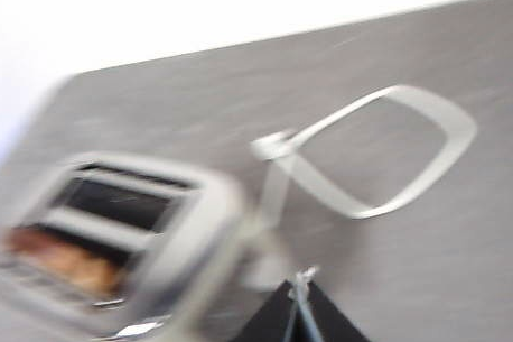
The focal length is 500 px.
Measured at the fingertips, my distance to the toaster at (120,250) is 30.2 cm.
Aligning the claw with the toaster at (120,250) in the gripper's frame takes 14.6 cm to the left and 11.4 cm down.
